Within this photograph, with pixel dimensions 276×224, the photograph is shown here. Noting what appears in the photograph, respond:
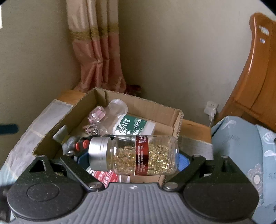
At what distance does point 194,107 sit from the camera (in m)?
0.87

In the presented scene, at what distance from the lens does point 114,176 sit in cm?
20.5

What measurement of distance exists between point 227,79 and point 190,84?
0.853 feet

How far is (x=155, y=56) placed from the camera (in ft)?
2.44

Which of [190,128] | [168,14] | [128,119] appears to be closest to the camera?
[128,119]

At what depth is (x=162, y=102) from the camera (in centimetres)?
97.4

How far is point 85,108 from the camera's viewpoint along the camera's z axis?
0.34 meters

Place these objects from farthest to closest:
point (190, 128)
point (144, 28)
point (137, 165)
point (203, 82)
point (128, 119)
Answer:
point (203, 82) → point (144, 28) → point (190, 128) → point (128, 119) → point (137, 165)

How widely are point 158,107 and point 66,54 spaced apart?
0.57 m

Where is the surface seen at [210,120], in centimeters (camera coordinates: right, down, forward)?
(53.1, 1.6, 77.7)

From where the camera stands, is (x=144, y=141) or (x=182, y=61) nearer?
(x=144, y=141)

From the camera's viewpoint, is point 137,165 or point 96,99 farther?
point 96,99

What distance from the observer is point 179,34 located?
0.58m

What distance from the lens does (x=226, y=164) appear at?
7.0 centimetres

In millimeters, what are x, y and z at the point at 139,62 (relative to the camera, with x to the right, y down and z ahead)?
(42, -383, 823)

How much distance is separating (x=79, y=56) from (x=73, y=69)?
0.11 metres

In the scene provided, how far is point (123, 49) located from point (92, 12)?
0.44 meters

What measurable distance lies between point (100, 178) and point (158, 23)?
78.2 cm

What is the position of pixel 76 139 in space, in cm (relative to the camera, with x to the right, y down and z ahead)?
(-11.7, 4.4, 24.5)

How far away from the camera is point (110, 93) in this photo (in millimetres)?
342

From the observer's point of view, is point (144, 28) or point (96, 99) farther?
point (144, 28)

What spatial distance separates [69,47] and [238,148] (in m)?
0.95

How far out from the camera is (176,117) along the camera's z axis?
1.028 ft
